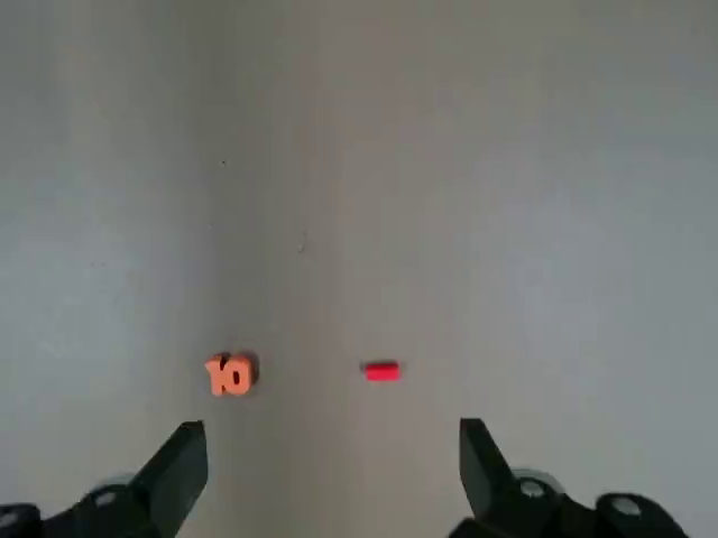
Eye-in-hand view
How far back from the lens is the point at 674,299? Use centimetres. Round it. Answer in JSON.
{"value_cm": 42}
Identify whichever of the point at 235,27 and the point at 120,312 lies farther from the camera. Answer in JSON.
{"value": "point at 120,312"}
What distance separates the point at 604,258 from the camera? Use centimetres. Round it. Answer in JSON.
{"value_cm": 40}
